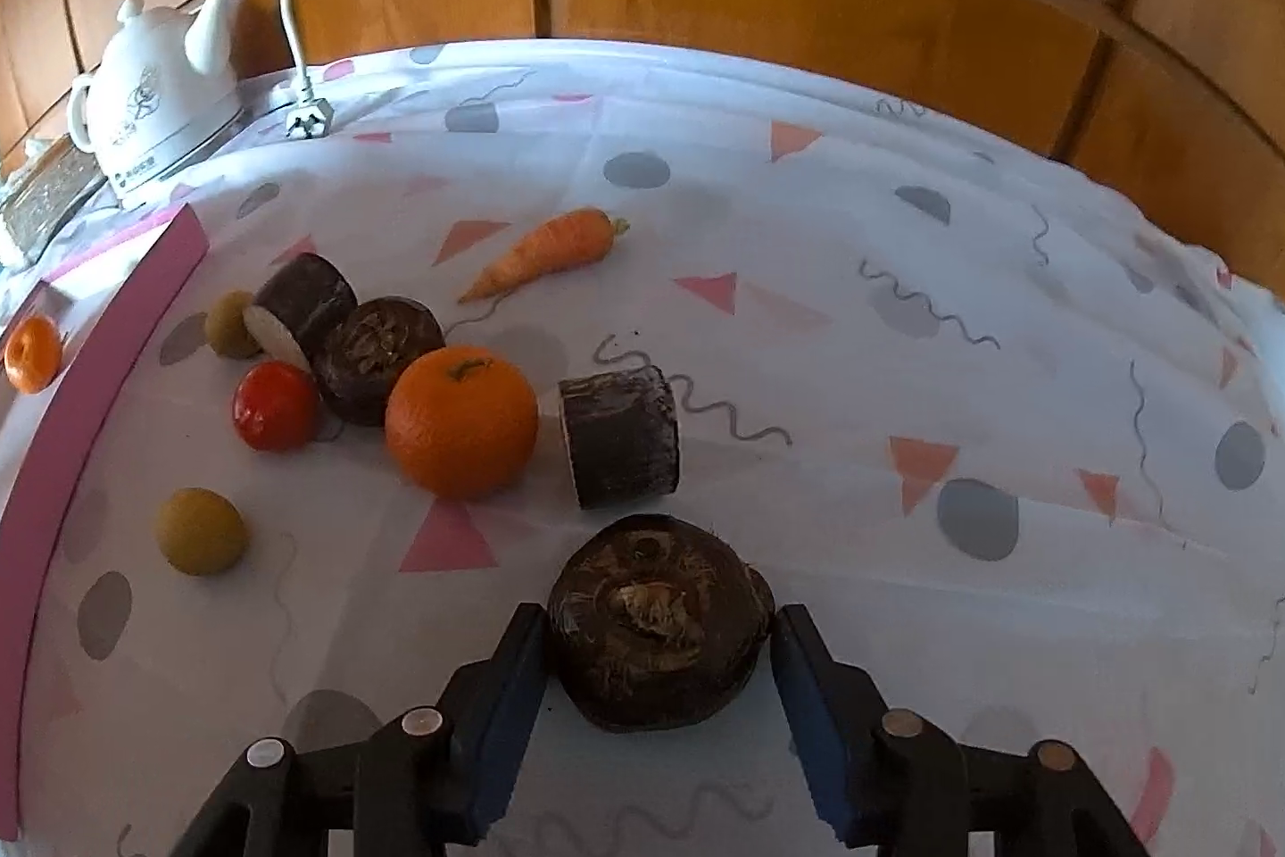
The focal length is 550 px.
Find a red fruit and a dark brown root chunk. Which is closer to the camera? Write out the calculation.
Red fruit: at (276, 404), depth ~ 12.7 cm
Dark brown root chunk: at (659, 634), depth ~ 10.1 cm
Depths: 10.1 < 12.7
Closer to the camera: dark brown root chunk
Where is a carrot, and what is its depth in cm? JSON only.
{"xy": [546, 262], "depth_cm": 18.5}
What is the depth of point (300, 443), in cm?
13.9
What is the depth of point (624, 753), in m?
0.109
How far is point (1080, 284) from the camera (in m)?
0.204
